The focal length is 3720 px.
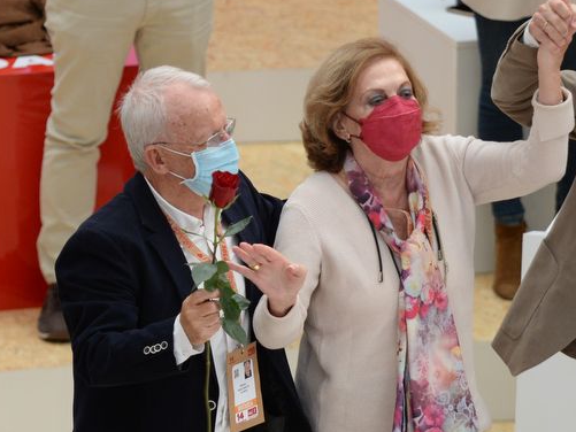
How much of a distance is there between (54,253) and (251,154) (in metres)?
3.43

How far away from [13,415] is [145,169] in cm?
491

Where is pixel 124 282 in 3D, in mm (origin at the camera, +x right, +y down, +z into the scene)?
(-291, 118, 6628)

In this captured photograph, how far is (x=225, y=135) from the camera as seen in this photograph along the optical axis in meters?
6.72

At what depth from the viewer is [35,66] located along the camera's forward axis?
39.2ft

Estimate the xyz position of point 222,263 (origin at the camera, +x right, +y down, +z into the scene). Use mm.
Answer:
(-110, 80, 6226)

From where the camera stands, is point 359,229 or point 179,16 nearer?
point 359,229

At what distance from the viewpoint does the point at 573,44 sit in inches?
440

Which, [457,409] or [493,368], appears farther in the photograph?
[493,368]

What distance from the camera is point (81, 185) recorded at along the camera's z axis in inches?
458

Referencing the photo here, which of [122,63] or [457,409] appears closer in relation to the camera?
[457,409]

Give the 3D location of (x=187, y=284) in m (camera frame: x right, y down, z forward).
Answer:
(-0.18, 0.12, 6.70)

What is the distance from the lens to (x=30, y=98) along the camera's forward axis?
39.1ft

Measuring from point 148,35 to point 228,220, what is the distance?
4501mm

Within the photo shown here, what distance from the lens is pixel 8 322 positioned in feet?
39.7

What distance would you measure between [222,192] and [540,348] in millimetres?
1475

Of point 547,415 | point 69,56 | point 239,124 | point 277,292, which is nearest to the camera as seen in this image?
point 277,292

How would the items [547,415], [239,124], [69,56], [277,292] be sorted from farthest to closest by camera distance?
[239,124] → [69,56] → [547,415] → [277,292]

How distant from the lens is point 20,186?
474 inches

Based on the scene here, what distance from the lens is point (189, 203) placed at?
6788 mm

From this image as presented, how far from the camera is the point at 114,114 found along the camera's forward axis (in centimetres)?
1222

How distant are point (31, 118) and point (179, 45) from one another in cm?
81

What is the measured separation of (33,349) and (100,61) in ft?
3.39
